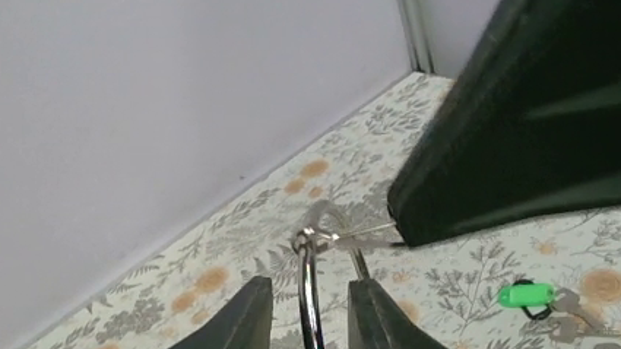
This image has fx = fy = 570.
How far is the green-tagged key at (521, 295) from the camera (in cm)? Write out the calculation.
Real size ~ 4.7 cm
Opposite edges: (498, 295), (554, 295)
Apparent size = 554 - 498 = 56 px
Distance from the camera = focal length * real size / apparent size = 570 * 4.7 / 56 = 47.8 cm
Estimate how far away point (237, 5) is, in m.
0.72
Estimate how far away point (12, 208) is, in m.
0.64
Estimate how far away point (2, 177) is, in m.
0.62
